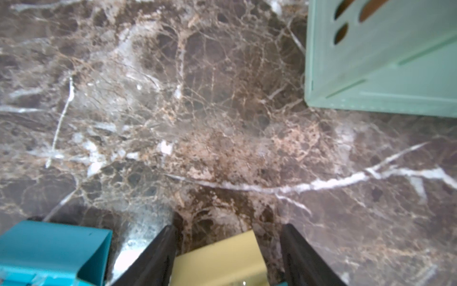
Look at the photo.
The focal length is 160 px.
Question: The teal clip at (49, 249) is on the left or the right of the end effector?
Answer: Aligning the TCP with the teal clip at (49, 249) requires a shift to the left.

